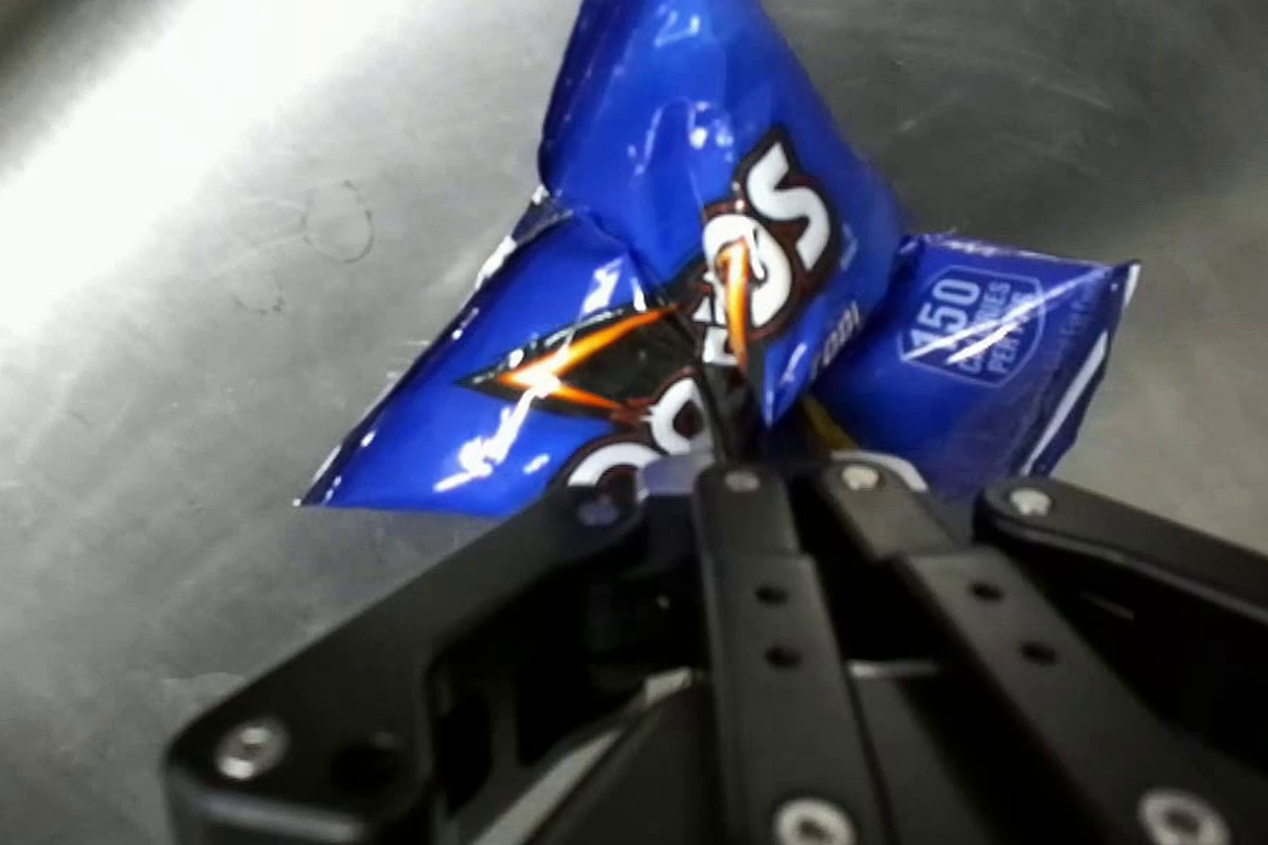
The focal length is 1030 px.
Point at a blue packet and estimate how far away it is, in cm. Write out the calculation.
Pixel: (699, 159)
Opposite edges: (583, 216), (802, 70)
Span in the image = √((802 - 583)² + (216 - 70)²) = 263 px
Real span ≈ 3.8 cm
Depth = focal length · real span / span in the image = 1030 · 3.8 / 263 = 14.9 cm
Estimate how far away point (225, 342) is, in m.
0.229
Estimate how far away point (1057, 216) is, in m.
0.209
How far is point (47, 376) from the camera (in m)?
0.233
